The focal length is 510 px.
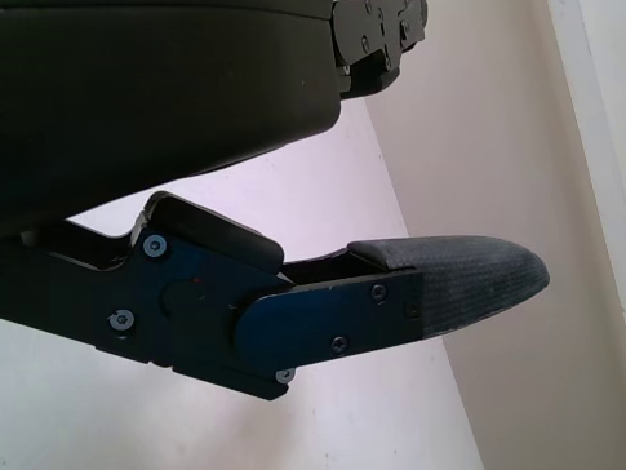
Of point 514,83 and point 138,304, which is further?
point 514,83

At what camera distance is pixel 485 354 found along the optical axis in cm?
63.2

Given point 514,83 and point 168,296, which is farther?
point 514,83

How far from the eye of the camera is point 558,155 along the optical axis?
53.9cm

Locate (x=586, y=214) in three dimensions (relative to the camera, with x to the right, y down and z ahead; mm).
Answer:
(293, -21, 550)

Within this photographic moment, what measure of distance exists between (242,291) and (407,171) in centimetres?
52.0

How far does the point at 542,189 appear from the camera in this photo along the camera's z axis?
554 mm

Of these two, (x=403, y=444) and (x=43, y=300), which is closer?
(x=43, y=300)

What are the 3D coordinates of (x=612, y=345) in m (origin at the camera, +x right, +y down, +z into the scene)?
(0.345, 0.127, 0.590)

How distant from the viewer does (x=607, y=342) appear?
591 millimetres

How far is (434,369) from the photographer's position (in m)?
0.57

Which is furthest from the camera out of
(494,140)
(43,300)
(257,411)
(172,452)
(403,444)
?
(494,140)

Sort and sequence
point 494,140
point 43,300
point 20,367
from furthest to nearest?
point 494,140, point 20,367, point 43,300

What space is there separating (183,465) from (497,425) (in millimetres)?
560

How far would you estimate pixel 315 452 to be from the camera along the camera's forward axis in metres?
0.30

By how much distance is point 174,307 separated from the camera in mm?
82

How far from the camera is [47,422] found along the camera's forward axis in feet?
0.52

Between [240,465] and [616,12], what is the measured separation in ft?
1.71

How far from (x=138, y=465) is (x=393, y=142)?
0.46m

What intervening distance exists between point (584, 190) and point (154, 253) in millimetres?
561

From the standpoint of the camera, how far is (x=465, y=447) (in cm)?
61.6

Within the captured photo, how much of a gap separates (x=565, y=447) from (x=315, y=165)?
51.2 centimetres

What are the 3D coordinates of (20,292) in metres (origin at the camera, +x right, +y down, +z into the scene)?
(-0.043, 0.008, 0.072)
